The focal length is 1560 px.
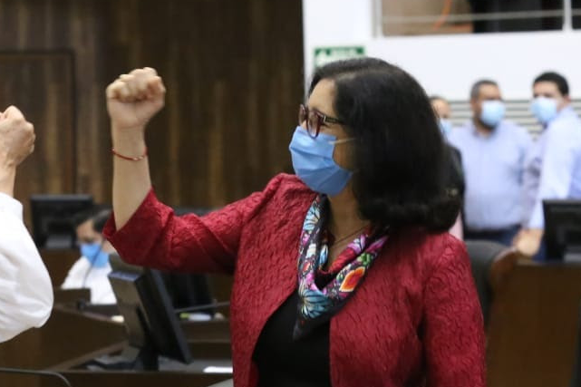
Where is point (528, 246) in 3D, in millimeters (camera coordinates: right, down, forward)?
(1116, 248, 7411)

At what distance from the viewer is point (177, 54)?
40.7 ft

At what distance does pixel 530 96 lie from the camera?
9.25 m

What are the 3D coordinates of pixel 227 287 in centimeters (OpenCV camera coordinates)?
(-31, 46, 768)

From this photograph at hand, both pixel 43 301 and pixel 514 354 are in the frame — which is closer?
pixel 43 301

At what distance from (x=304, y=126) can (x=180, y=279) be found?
11.1 feet

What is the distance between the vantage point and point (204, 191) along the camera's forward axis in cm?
1228

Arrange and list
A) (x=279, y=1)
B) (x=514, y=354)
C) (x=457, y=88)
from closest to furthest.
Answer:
(x=514, y=354), (x=457, y=88), (x=279, y=1)

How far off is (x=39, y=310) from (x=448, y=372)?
1.85 ft

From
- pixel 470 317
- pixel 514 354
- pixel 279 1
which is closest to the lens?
pixel 470 317

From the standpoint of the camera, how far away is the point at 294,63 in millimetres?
12186

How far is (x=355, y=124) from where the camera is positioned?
2115 mm

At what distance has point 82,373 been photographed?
4.18 m

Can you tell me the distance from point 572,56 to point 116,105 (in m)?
7.21

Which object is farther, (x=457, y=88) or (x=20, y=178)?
(x=20, y=178)

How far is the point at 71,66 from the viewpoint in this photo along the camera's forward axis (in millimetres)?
12335

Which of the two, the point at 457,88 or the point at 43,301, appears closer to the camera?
the point at 43,301

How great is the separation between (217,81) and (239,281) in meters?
10.2

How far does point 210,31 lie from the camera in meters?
12.3

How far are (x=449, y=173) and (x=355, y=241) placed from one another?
0.19 metres

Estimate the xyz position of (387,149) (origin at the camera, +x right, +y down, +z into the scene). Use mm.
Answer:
(129, -58, 2103)

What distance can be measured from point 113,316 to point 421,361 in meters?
3.84

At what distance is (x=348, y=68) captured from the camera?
7.04 feet
